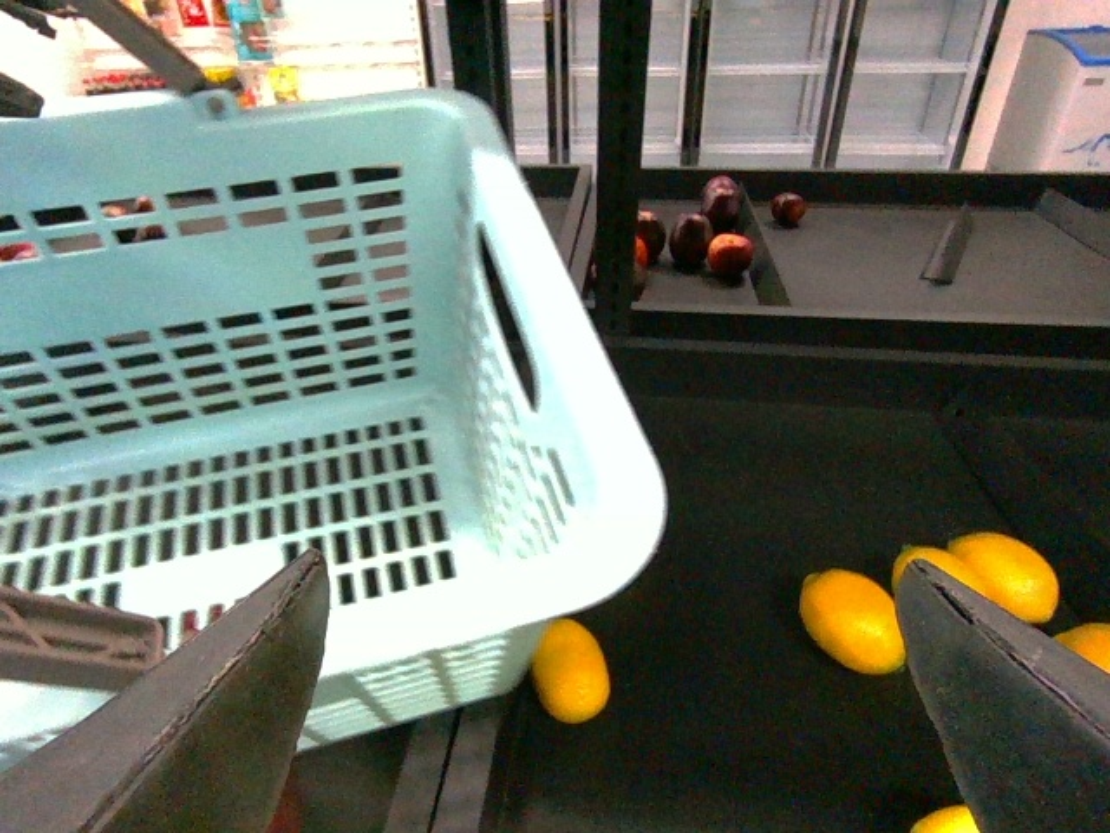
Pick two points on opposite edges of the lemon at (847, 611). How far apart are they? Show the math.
True size ≈ 8.2 cm
Edges: (837, 569), (862, 672)
Size in the image = √((862 - 837)² + (672 - 569)²) = 106 px
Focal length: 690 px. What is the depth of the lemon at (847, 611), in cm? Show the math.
Distance from the camera = focal length · true size / size in the image = 690 · 8.2 / 106 = 53.4 cm
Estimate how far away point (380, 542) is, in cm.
41.7
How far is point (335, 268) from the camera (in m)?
0.380
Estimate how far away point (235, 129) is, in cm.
31.8
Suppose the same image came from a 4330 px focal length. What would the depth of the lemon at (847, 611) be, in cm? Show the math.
Distance from the camera = focal length · true size / size in the image = 4330 · 8.2 / 106 = 335.0 cm
